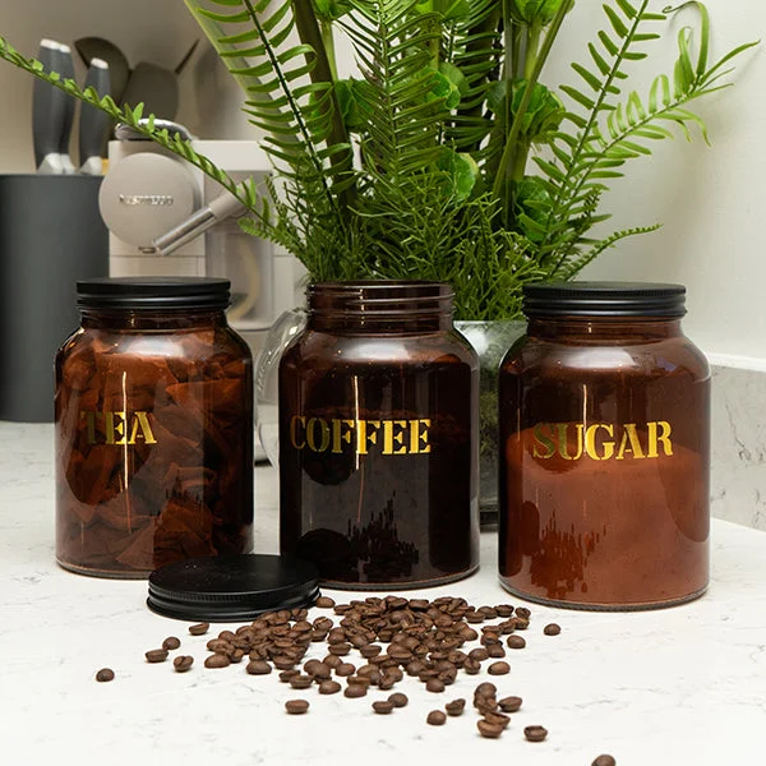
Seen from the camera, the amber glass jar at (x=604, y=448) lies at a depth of 104.1cm.
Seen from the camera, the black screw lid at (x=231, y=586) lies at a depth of 105.7cm.
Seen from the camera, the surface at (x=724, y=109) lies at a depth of 125.3cm.
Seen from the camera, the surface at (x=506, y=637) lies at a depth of 102.2cm.
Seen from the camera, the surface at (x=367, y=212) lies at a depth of 122.5cm.
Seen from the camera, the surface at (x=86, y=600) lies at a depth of 109.0cm.
